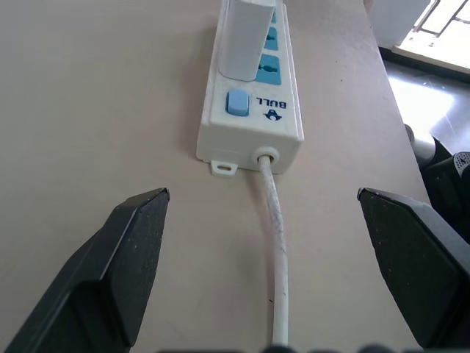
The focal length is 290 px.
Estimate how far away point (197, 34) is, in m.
0.26
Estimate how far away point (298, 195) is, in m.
0.18
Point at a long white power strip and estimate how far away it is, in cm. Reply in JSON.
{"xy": [250, 120], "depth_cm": 15.9}
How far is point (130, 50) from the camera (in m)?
0.23
